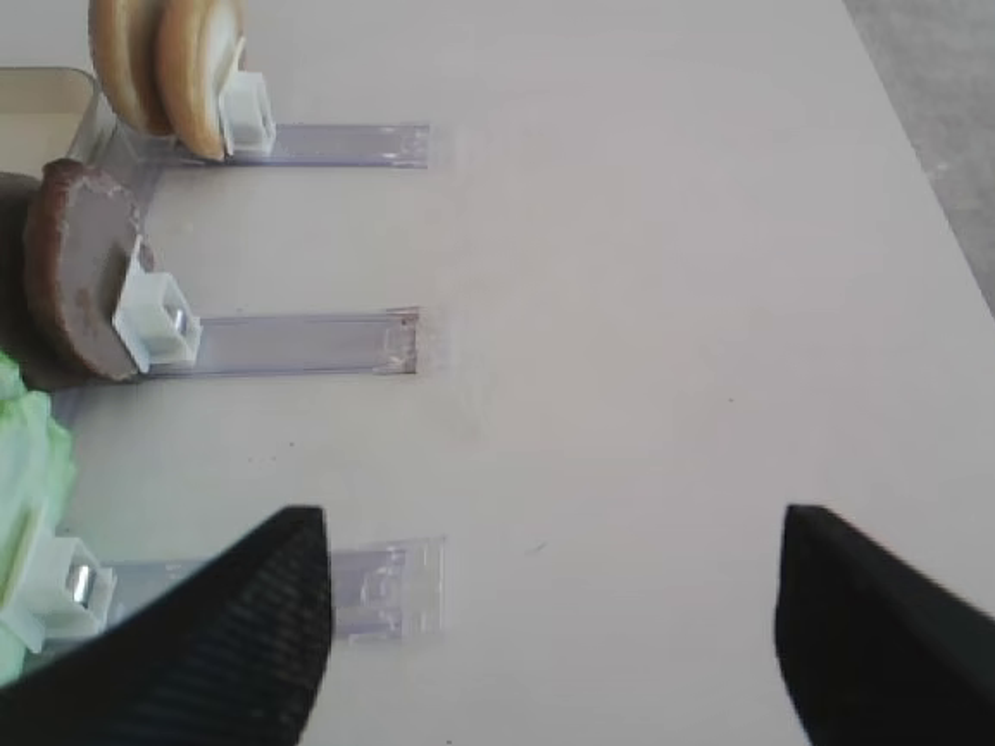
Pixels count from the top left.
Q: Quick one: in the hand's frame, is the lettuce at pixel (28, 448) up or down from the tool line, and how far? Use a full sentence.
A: The up/down offset of the lettuce at pixel (28, 448) from the tool axis, in the gripper's own frame, is 0.043 metres down.
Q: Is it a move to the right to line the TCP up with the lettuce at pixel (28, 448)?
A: No
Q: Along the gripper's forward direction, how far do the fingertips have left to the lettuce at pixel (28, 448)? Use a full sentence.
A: In the gripper's forward direction, the gap from the tips to the lettuce at pixel (28, 448) measures 0.127 metres.
